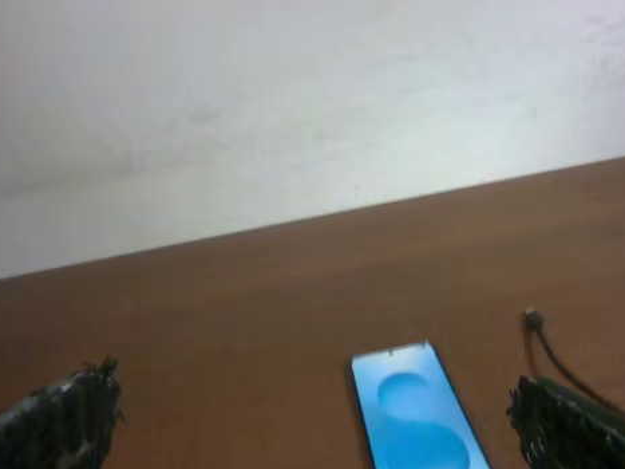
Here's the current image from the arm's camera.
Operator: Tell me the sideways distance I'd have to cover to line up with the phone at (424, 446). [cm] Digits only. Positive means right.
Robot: 7.1
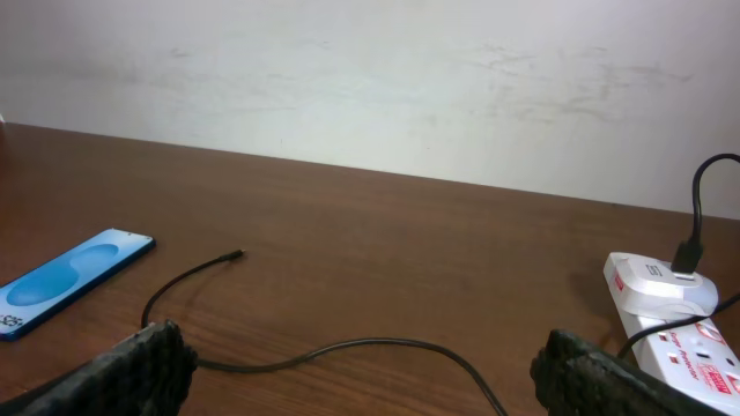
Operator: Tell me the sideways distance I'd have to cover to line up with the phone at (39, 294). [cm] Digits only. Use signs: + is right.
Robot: -31.3
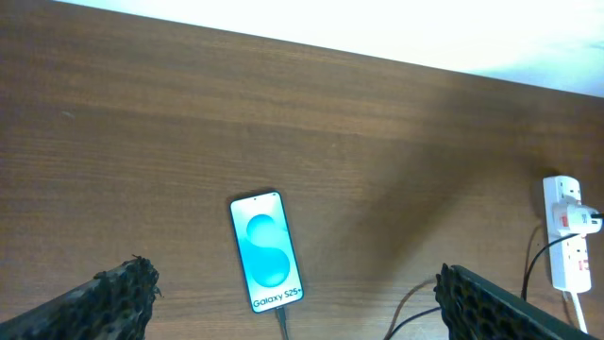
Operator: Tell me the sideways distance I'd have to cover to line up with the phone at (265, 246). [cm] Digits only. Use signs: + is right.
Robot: -5.3
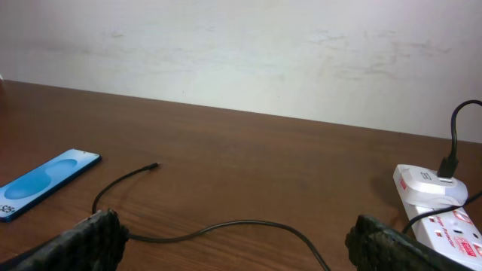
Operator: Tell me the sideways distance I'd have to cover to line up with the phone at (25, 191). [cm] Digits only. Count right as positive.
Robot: -31.3
